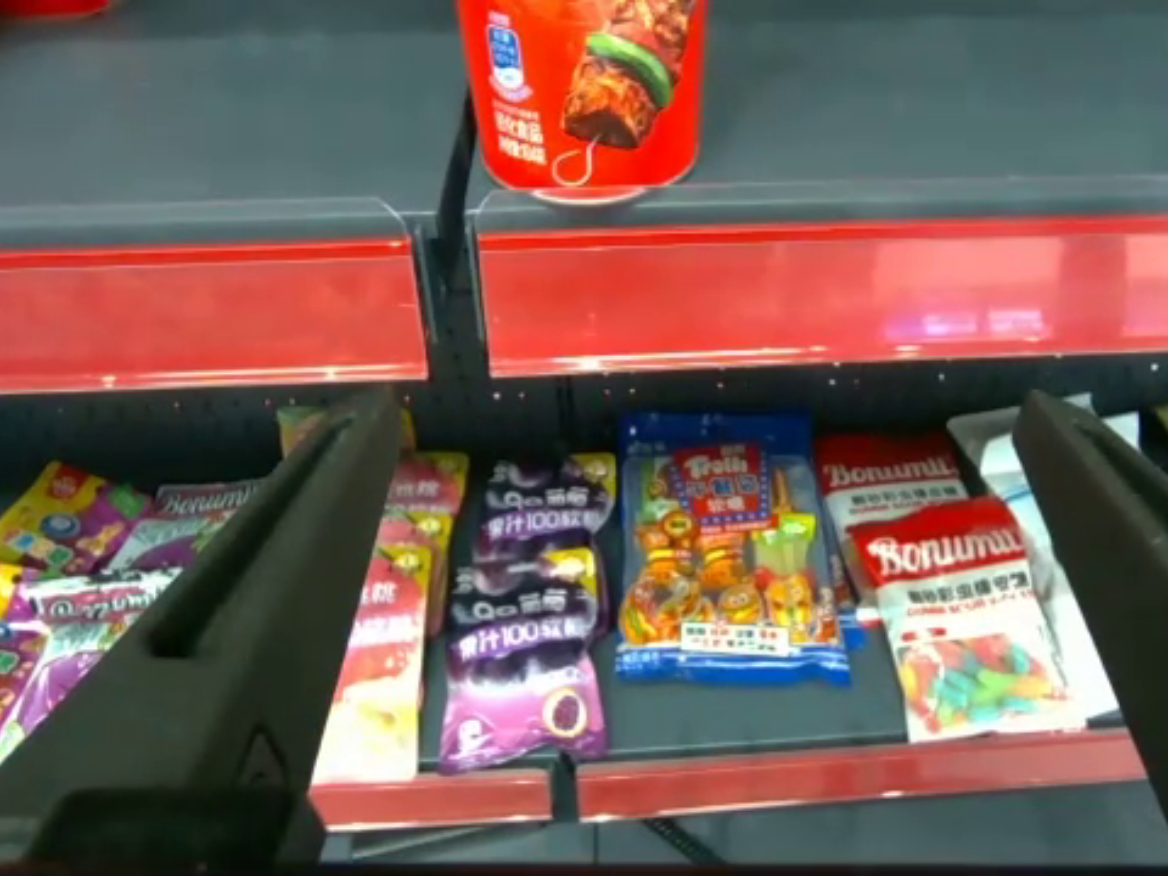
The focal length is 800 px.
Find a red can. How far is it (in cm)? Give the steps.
Pixel: (587, 64)
Edges: (473, 99), (699, 99)
Size in pixels = 699 − 473 = 226 px
Real size ≈ 6.0 cm
Depth = focal length × real size ÷ size in pixels = 800 × 6.0 ÷ 226 = 21.2 cm
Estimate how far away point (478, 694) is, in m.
0.54
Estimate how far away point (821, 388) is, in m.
0.68
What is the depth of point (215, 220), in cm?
21.9
